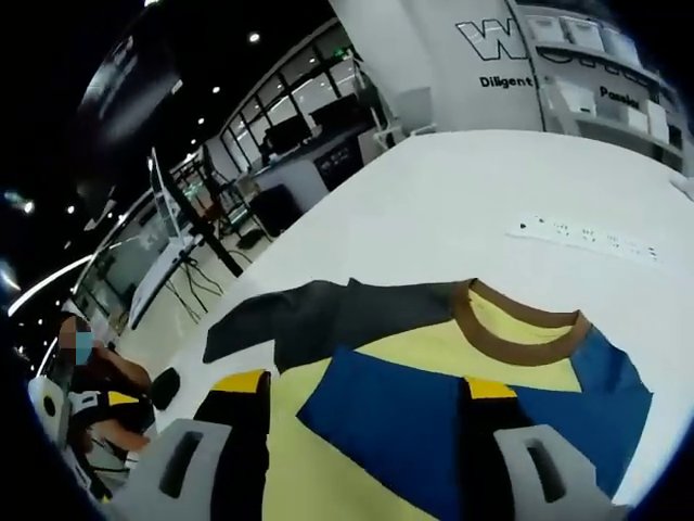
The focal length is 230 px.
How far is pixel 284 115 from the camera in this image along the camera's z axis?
3436 millimetres

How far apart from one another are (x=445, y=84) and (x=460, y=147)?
1934mm

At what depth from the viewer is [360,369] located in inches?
7.78

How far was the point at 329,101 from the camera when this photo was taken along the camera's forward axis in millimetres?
2845

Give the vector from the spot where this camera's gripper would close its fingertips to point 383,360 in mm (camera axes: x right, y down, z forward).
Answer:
(10, 26, 68)

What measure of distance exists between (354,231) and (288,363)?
0.805ft

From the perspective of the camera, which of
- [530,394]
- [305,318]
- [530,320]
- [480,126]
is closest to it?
[530,394]

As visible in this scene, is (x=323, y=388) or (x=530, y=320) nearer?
(x=530, y=320)

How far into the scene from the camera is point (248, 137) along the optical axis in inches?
170.15

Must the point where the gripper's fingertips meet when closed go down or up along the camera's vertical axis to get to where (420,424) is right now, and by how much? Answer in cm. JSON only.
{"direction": "down", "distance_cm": 6.0}

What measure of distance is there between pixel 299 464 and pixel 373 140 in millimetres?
2372

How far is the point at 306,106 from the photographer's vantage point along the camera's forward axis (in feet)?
10.175

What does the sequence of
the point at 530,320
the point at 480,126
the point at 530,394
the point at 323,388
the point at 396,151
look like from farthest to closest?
the point at 480,126 → the point at 396,151 → the point at 323,388 → the point at 530,320 → the point at 530,394

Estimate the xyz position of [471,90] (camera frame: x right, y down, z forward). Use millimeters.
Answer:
(1082, -1763, 1509)

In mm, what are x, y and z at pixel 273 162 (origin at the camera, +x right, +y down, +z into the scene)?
(-955, -1211, 2204)

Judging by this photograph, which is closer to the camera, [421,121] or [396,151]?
[396,151]

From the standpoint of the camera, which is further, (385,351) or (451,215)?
(451,215)

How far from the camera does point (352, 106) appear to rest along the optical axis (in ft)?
8.025

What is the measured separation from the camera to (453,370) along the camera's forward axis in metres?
0.163

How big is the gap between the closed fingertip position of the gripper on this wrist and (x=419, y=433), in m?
0.074

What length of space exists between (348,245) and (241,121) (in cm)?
577.2

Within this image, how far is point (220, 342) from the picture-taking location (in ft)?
1.026

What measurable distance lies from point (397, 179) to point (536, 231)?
1.139 ft

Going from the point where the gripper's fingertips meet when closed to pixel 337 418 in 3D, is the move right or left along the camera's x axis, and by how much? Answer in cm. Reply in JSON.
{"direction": "left", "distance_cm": 3.0}

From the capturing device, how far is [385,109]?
6.119 ft

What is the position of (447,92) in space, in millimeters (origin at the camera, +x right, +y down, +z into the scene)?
(882, -1808, 1667)

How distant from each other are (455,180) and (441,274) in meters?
0.254
